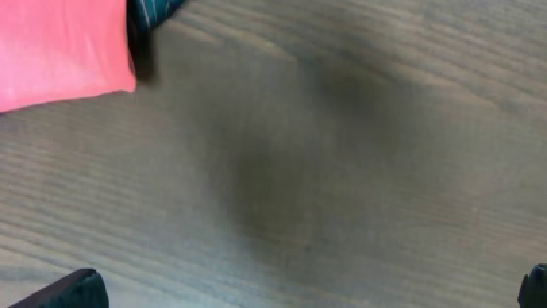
Q: closest to cam between the surface at (174, 280) and the surface at (133, 53)?
A: The surface at (174, 280).
Q: does the surface at (181, 119) sit further than 5.4 in away from the lens
Reply YES or NO.
A: YES.
Q: What is the distance between the camera and the surface at (231, 149)?
A: About 12.3 in.
